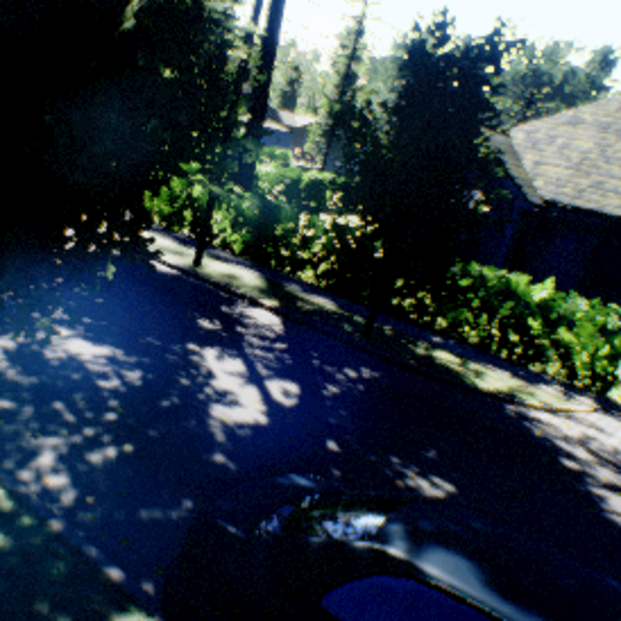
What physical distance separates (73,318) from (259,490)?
259cm

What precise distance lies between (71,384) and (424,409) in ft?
18.9

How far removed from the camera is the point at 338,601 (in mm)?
4364

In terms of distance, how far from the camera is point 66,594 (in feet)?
17.7

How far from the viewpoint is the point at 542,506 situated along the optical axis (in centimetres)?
986

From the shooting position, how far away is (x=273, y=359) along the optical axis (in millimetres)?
12507

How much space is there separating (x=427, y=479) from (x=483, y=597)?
5.48m

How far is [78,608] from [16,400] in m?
3.60

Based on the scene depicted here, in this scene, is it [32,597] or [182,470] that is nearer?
[32,597]

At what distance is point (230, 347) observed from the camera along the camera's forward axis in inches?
489

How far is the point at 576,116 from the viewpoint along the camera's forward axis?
2867 centimetres

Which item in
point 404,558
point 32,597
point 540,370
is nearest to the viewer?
point 404,558

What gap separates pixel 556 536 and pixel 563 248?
18122 millimetres

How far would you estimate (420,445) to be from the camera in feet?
34.9

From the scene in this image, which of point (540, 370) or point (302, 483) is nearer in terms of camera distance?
point (302, 483)

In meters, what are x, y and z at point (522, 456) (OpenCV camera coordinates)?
(2.93, 2.05, 11.37)

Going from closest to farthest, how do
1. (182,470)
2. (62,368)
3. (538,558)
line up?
(538,558), (182,470), (62,368)

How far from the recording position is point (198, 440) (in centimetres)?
873

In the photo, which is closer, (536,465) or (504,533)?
(504,533)

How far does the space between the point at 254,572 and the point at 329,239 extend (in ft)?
46.8

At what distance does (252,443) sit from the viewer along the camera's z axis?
911cm

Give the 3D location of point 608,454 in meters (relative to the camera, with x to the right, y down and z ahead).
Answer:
(4.52, 2.18, 12.60)

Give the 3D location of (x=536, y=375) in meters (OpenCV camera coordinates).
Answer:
(4.45, 1.25, 16.03)
